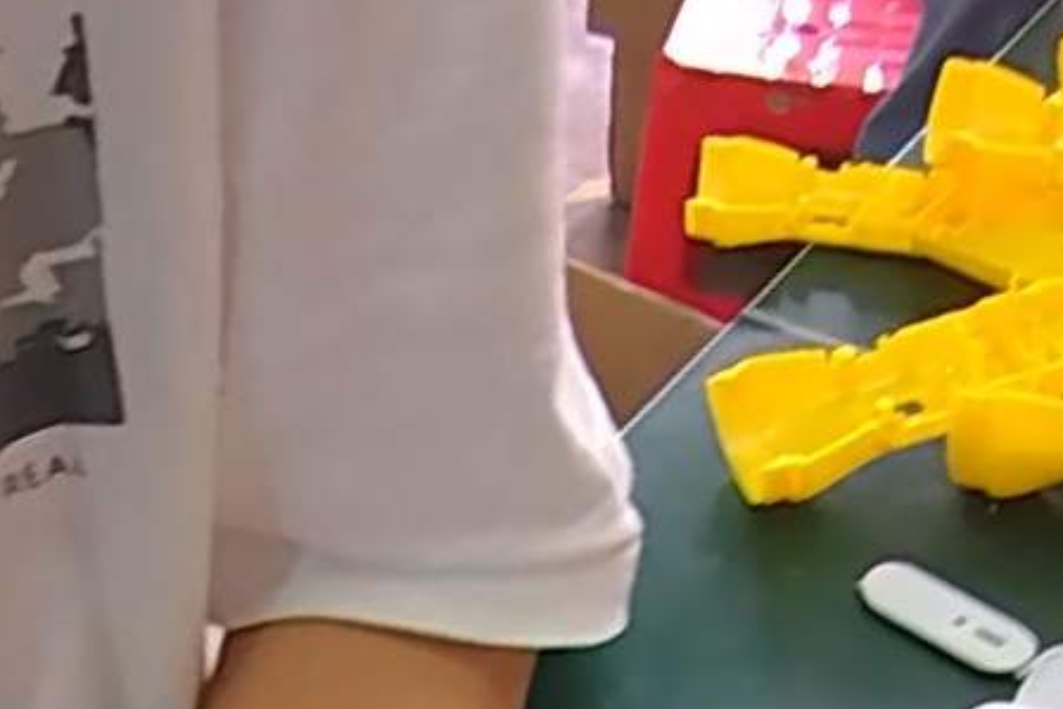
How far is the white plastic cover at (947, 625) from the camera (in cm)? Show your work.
Edge pixels: (864, 573), (1029, 664)
Physical size: about 5.0 cm
Apparent size = sqrt((1029 - 864)^2 + (664 - 573)^2) = 188 px
Focal length: about 1480 px
Distance = focal length * physical size / apparent size = 1480 * 5.0 / 188 = 39.4 cm
